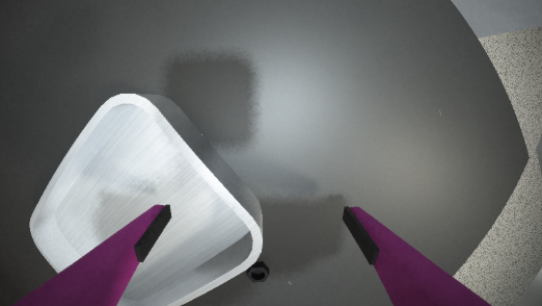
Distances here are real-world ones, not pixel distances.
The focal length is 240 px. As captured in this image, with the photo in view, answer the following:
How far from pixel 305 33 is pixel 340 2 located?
3.0cm

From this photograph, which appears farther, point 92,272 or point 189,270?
point 189,270

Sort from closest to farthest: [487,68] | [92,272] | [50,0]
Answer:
[92,272] < [50,0] < [487,68]

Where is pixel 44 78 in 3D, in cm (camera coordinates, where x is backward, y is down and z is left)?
(-11.0, -5.2, 16.2)

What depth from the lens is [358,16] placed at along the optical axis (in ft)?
0.382

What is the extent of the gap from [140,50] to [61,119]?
0.255ft

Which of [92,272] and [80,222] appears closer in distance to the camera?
[92,272]

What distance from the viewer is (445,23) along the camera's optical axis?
119mm

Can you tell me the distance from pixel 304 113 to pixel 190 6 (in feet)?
0.290

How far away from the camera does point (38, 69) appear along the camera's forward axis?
0.107m

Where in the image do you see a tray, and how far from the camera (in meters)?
(140,178), 0.126 meters

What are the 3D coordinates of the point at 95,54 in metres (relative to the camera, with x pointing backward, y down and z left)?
(-0.111, -0.061, 0.109)

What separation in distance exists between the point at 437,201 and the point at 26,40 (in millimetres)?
342

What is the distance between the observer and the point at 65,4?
10.0 centimetres

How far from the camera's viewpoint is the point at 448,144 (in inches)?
5.37

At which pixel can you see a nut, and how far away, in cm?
(258, 276), 14.4 cm

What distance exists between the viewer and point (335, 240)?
0.475 ft

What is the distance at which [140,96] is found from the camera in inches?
3.59

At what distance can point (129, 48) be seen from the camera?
0.112 metres
